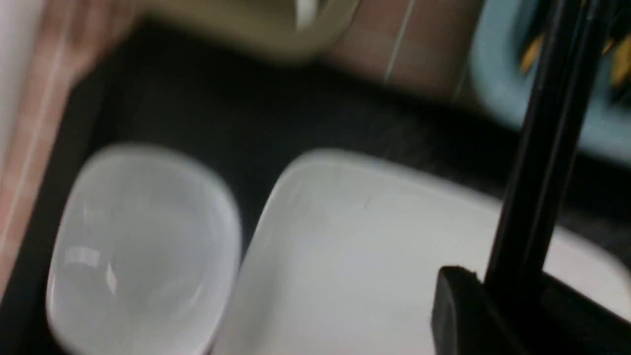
* **depth to the chopsticks at (x=537, y=147):** 8.8 centimetres
* **the plate at (x=355, y=256) z distance from camera:** 30.0 centimetres
* **the spot at pixel (x=572, y=295) vs the spot at pixel (x=24, y=296) closest:** the spot at pixel (x=572, y=295)
* **measured depth of the spot at pixel (x=45, y=341):** 31.7 centimetres
* **the spot at pixel (x=5, y=238) z distance from camera:** 33.7 centimetres
* **camera range to the spot at pixel (x=466, y=62):** 29.9 centimetres
